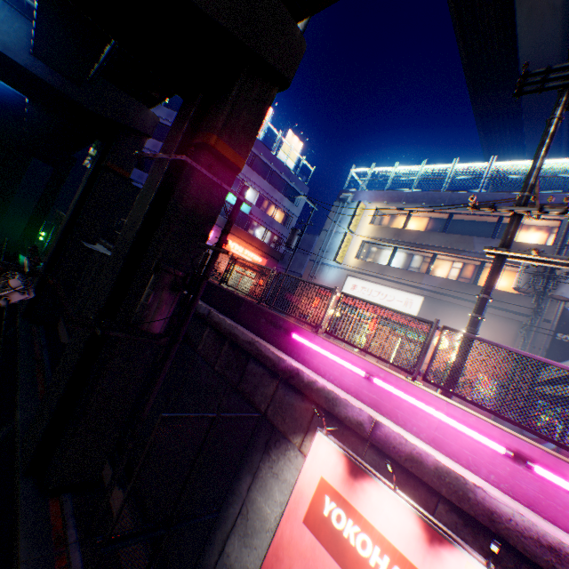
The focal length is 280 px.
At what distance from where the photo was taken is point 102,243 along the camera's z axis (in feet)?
68.1

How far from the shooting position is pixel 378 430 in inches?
189

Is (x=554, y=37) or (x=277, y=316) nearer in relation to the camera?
(x=277, y=316)

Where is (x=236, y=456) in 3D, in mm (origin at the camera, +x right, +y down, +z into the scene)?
(-1143, 4134, 6836)

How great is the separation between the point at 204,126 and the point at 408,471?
9.73 metres

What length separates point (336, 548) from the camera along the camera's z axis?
166 inches

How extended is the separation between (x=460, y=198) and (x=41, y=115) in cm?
3475

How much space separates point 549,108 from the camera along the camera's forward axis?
2302 centimetres

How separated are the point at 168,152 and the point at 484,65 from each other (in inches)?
1136

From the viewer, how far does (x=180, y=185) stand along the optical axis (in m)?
8.47

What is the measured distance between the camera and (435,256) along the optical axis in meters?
19.7

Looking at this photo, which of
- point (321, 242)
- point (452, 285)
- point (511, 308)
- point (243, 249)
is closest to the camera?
point (511, 308)

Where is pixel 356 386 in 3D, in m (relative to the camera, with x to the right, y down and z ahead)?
(1.47, 2.09, 5.84)

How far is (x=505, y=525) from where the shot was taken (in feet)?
11.6

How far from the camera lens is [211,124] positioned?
841cm

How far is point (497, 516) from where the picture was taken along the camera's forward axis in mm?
3596

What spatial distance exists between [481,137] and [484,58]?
8.95 meters

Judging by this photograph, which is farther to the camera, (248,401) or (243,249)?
(243,249)

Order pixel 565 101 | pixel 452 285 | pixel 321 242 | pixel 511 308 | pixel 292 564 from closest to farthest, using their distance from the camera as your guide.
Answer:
pixel 292 564 → pixel 565 101 → pixel 511 308 → pixel 452 285 → pixel 321 242

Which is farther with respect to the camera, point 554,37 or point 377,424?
point 554,37

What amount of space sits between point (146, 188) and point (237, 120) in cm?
366

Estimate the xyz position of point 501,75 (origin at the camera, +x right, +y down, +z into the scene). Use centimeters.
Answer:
(1818, -1751, 2380)

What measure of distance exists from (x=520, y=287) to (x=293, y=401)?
11.7 m
